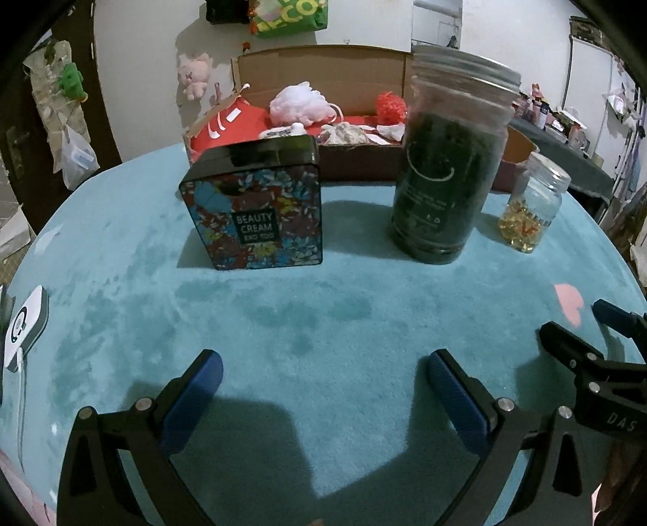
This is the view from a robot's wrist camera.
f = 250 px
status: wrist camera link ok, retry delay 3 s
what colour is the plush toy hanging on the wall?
the plush toy on the wall is pink.
Check whether pixel x=147, y=435 lies at a greater depth than the teal mat located at x=324, y=304. Yes or no?
no
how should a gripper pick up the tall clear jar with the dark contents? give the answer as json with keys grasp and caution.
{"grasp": "close around the sides of the jar's body and keep it upright", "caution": "grip gently and don't lift by the lid, as it may come loose"}
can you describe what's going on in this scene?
a round table with a soft blue cover holds a patterned tin, two clear jars and an open cardboard box with poufs and cloths in it. black gripper jaws reach in from the bottom and right, and the room behind looks cluttered, with things hanging on the walls.
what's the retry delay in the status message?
3 s
What distance separates the floral tin located at x=257, y=206 from the camera, in metres? Digits only.
0.11
Give the depth of the white bath pouf located at x=297, y=102 relative to the camera. Measure in metres. Digits only.
0.28
